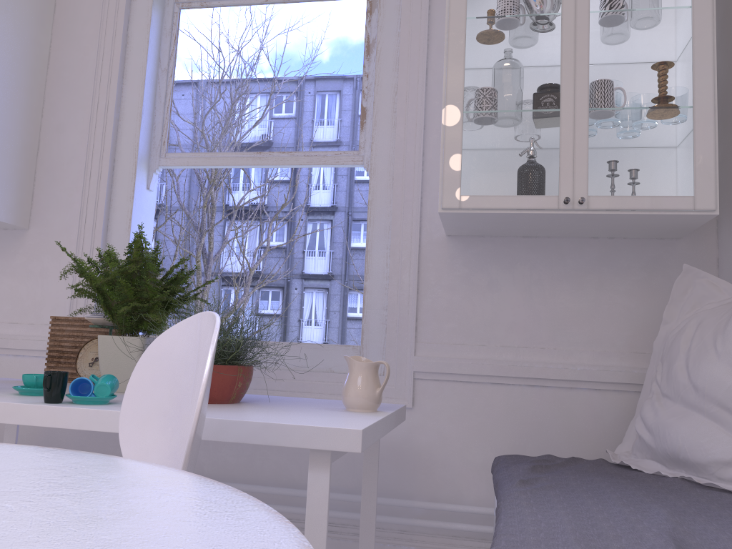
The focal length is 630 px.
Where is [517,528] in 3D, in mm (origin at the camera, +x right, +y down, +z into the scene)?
(274, 461, 1149)

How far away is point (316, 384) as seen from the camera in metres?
2.41

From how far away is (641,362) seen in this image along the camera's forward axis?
2.20 m

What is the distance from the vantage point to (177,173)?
20.9ft

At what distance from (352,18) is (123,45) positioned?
39.9 inches

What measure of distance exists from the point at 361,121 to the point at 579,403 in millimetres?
1409

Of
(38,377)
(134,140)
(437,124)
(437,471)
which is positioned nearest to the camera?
(38,377)

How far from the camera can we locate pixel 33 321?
2682mm

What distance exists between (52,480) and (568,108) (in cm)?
178

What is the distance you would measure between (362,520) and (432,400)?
52 centimetres

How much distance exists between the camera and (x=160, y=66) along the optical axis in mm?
2876

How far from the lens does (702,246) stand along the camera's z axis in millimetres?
2221

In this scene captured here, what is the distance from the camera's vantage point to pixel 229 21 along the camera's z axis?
9.38ft

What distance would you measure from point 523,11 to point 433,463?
1.58m

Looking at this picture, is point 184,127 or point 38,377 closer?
point 38,377

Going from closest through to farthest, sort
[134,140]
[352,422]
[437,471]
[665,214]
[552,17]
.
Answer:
[352,422] → [665,214] → [552,17] → [437,471] → [134,140]

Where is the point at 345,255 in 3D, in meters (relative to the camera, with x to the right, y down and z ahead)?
(-0.19, -0.18, 5.93)

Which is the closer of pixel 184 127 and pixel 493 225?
pixel 493 225

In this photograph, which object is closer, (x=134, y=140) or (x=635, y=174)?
(x=635, y=174)

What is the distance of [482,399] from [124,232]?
163 centimetres

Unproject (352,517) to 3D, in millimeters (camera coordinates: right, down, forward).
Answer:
(-47, 869, 2262)

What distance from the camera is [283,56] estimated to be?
278 centimetres

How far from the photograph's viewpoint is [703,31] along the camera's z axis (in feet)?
6.32
